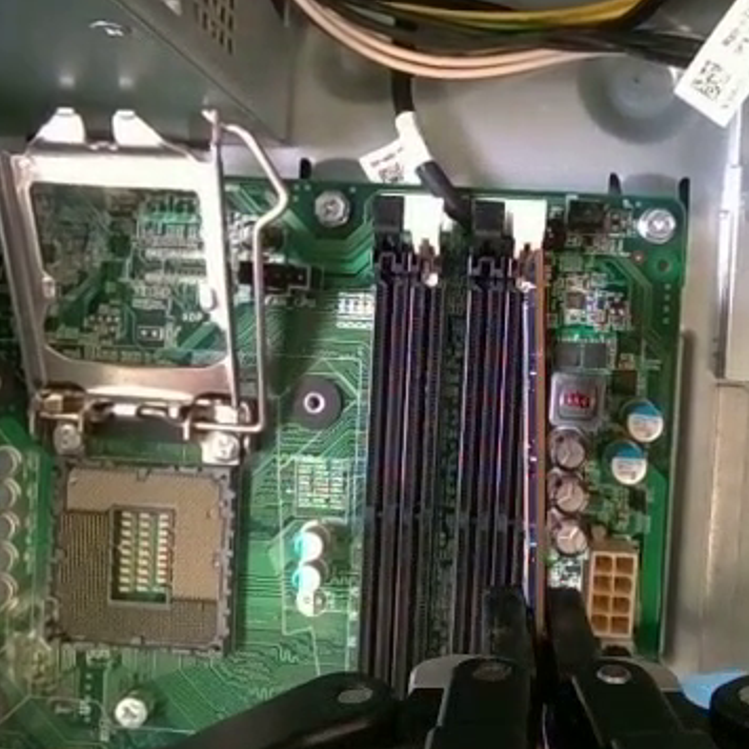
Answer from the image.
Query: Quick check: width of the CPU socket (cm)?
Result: 4.0 centimeters
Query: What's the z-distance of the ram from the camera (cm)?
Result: 17.9 centimeters
